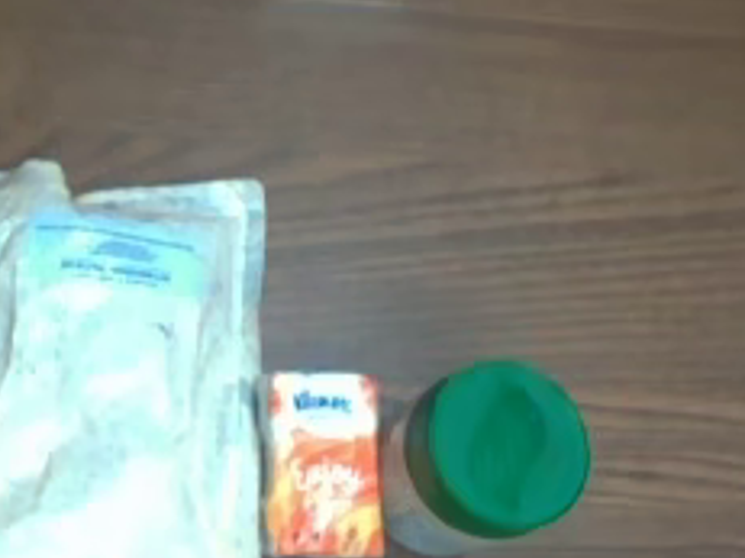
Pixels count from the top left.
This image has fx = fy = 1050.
Test: the bottle width greater than 20 centimeters? True or false?
Answer: false
depth from camera for the bottle
(in cm)
Answer: ~39.2 centimeters
